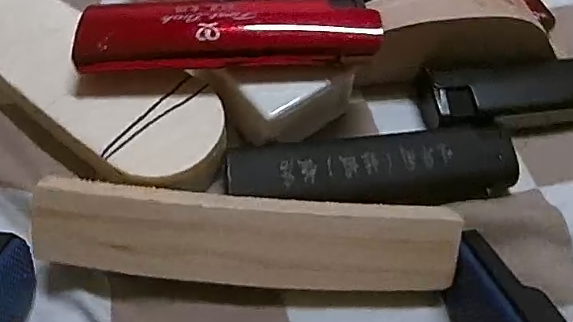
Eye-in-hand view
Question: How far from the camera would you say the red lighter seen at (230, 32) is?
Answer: It's roughly 12cm from the lens.

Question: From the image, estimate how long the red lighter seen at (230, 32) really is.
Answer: close to 8cm

